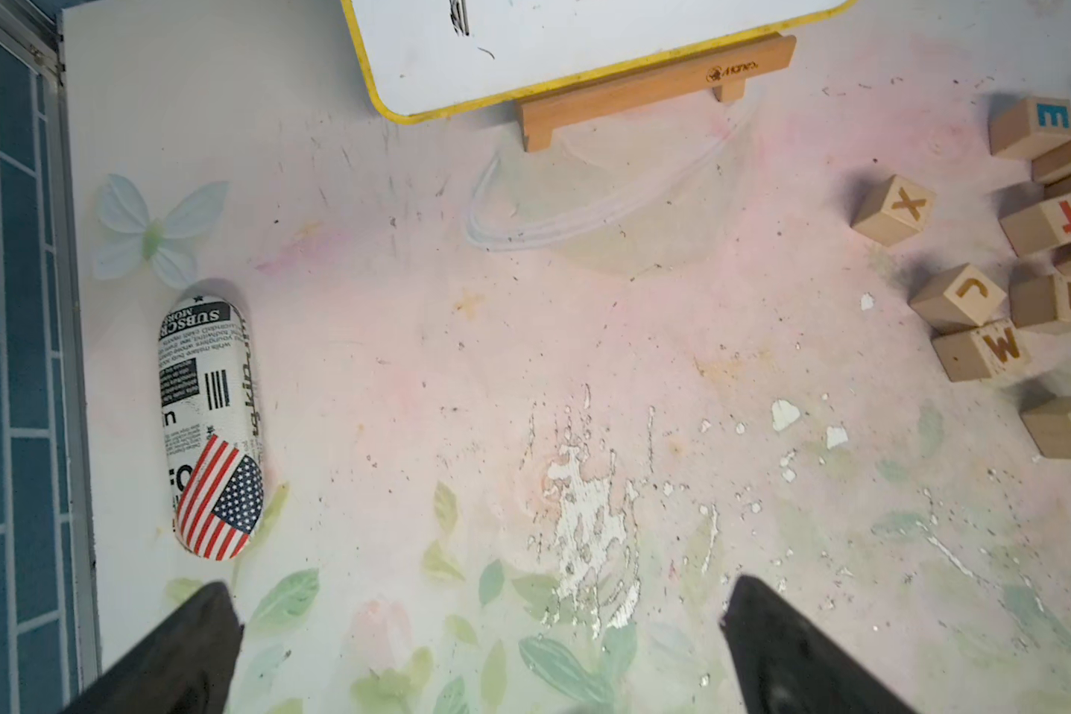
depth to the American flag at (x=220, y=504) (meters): 0.31
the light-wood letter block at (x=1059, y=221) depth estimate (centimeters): 33
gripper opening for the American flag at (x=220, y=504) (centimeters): 5
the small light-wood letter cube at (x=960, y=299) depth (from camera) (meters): 0.33
